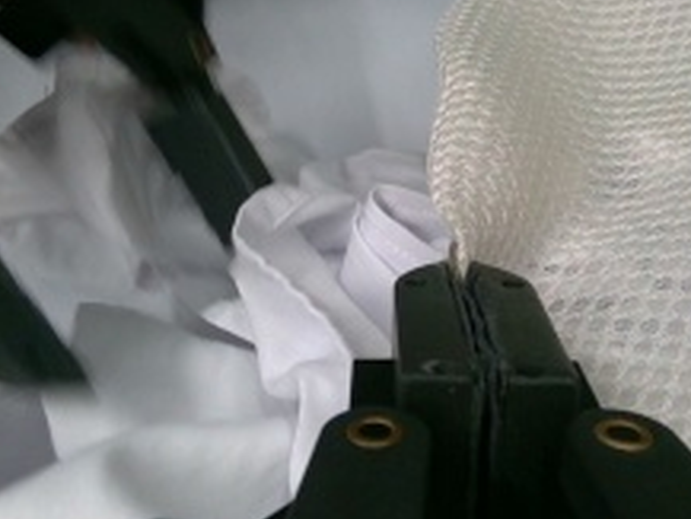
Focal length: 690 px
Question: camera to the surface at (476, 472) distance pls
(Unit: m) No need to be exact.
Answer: 0.08

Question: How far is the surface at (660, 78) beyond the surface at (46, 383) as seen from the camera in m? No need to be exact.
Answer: 0.04

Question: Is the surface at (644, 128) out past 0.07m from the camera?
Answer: Yes

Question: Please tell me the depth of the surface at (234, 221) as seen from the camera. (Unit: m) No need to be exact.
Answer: 0.18

